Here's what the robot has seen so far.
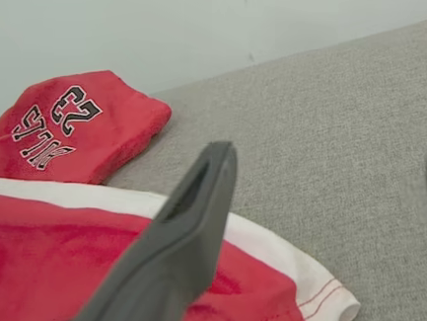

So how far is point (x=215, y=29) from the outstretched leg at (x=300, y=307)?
558 millimeters
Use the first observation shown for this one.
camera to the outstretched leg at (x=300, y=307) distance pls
182 millimeters
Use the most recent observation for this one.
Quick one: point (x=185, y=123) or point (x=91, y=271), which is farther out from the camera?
point (x=185, y=123)
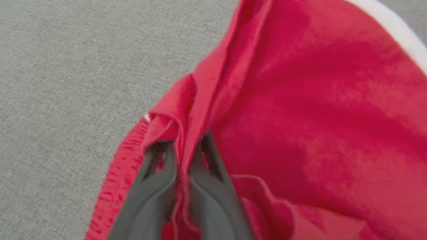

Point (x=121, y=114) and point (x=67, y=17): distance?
115 millimeters
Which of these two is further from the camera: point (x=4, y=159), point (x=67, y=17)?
point (x=67, y=17)
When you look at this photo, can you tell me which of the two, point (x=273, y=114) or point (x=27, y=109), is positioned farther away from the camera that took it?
point (x=27, y=109)
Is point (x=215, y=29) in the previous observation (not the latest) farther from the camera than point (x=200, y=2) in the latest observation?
yes
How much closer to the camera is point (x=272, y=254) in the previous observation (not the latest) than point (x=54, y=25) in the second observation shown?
41 millimeters
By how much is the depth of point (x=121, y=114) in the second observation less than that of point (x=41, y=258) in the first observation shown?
84 millimeters
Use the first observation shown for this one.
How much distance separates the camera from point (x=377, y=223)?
213 millimeters
